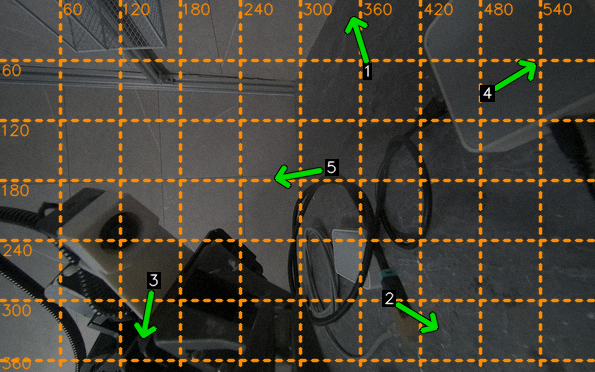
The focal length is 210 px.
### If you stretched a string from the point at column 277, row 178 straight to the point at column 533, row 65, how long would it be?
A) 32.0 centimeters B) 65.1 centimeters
B

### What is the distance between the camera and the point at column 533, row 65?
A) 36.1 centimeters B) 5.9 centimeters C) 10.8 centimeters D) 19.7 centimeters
C

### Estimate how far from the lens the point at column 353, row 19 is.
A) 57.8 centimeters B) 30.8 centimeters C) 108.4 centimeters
B

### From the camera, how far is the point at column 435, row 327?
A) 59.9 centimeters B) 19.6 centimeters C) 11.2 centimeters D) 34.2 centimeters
B

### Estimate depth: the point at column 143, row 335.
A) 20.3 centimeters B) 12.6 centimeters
B

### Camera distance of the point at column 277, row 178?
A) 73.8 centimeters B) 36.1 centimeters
A

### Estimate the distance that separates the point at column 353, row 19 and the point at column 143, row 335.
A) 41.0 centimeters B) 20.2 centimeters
A

